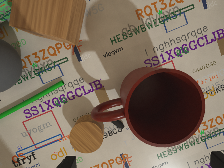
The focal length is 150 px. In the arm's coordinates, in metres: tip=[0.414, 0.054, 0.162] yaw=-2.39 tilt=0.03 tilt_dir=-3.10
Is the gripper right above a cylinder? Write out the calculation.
Cylinder: pixel (86, 135)
Where the gripper would land: (126, 109)
Offset right in the image: about -0.054 m
Offset up in the image: about -0.023 m
Image right, in the arm's axes = (cos(yaw), sin(yaw)) = (cos(-2.39), sin(-2.39)) = (-0.731, -0.683)
Image up, in the arm's axes = (-sin(yaw), cos(yaw)) = (0.683, -0.731)
Move = offset right * image right + offset up * image up = -0.054 * (-0.731, -0.683) + (-0.023) * (0.683, -0.731) = (0.024, 0.054) m
Target = tip + move = (0.414, 0.054) + (0.024, 0.054) = (0.438, 0.108) m
Distance to move = sqrt(0.024^2 + 0.054^2) = 0.059 m
Lined up (within 0.02 m)? 0.059 >= 0.02, so no
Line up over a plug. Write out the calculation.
Plug: pixel (118, 124)
Where the gripper would land: (126, 109)
Offset right in the image: about -0.014 m
Offset up in the image: about -0.017 m
Image right, in the arm's axes = (cos(yaw), sin(yaw)) = (cos(-2.39), sin(-2.39)) = (-0.731, -0.683)
Image up, in the arm's axes = (-sin(yaw), cos(yaw)) = (0.683, -0.731)
Move = offset right * image right + offset up * image up = -0.014 * (-0.731, -0.683) + (-0.017) * (0.683, -0.731) = (-0.001, 0.022) m
Target = tip + move = (0.414, 0.054) + (-0.001, 0.022) = (0.413, 0.076) m
Distance to move = sqrt((-0.001)^2 + 0.022^2) = 0.022 m
Lined up before the move (within 0.02 m)? 0.022 >= 0.02, so no
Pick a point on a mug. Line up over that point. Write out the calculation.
Mug: pixel (157, 106)
Where the gripper would land: (126, 109)
Offset right in the image: about 0.043 m
Offset up in the image: about 0.005 m
Image right, in the arm's axes = (cos(yaw), sin(yaw)) = (cos(-2.39), sin(-2.39)) = (-0.731, -0.683)
Image up, in the arm's axes = (-sin(yaw), cos(yaw)) = (0.683, -0.731)
Move = offset right * image right + offset up * image up = 0.043 * (-0.731, -0.683) + 0.005 * (0.683, -0.731) = (-0.028, -0.033) m
Target = tip + move = (0.414, 0.054) + (-0.028, -0.033) = (0.386, 0.021) m
Distance to move = sqrt((-0.028)^2 + (-0.033)^2) = 0.043 m
Lined up before the move (within 0.02 m)? 0.043 >= 0.02, so no
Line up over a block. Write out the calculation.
Block: pixel (49, 16)
Where the gripper would land: (126, 109)
Offset right in the image: about -0.079 m
Offset up in the image: about 0.113 m
Image right, in the arm's axes = (cos(yaw), sin(yaw)) = (cos(-2.39), sin(-2.39)) = (-0.731, -0.683)
Image up, in the arm's axes = (-sin(yaw), cos(yaw)) = (0.683, -0.731)
Move = offset right * image right + offset up * image up = -0.079 * (-0.731, -0.683) + 0.113 * (0.683, -0.731) = (0.135, -0.029) m
Target = tip + move = (0.414, 0.054) + (0.135, -0.029) = (0.549, 0.025) m
Distance to move = sqrt(0.135^2 + (-0.029)^2) = 0.138 m
Lined up before the move (within 0.02 m)? 0.138 >= 0.02, so no
